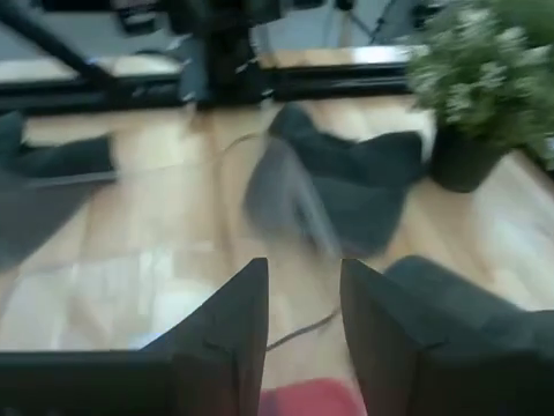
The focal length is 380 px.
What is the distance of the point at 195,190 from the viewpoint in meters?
0.404

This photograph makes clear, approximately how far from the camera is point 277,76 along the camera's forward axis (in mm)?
570

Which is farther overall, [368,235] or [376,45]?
[376,45]

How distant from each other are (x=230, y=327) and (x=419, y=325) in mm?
34

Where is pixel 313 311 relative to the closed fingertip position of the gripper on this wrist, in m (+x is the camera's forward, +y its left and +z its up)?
(0.197, -0.020, -0.066)

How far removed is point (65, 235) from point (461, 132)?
1.273 ft

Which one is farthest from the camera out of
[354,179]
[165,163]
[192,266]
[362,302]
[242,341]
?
[165,163]

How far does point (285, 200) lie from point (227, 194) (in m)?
0.076

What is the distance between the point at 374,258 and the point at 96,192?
294 millimetres

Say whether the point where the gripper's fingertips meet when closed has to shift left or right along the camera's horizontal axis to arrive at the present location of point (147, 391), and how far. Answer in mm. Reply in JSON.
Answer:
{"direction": "left", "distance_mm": 22}

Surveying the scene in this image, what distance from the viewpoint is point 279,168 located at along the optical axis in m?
0.387

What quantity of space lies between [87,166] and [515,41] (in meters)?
0.396

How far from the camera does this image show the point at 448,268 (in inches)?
13.37

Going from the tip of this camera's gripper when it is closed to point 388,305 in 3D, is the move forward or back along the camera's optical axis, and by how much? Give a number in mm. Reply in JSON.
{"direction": "back", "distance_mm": 34}

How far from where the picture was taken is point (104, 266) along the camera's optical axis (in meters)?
0.328

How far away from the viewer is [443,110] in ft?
1.069

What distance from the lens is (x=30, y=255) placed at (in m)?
0.332

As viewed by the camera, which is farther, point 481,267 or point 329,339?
point 481,267

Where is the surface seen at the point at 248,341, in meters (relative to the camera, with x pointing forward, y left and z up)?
(0.066, 0.005, -0.024)

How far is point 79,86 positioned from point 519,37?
52.1cm

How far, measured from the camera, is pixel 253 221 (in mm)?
373

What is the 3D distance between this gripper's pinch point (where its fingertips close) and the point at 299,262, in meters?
0.234

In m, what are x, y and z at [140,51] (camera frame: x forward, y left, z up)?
(0.636, 0.234, 0.268)

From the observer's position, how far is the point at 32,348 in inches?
10.72

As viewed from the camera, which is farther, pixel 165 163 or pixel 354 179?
pixel 165 163

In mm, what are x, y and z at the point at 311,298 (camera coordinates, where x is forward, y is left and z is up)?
(314, -29, -76)

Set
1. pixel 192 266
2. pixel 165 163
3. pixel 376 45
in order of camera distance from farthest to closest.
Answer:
pixel 376 45, pixel 165 163, pixel 192 266
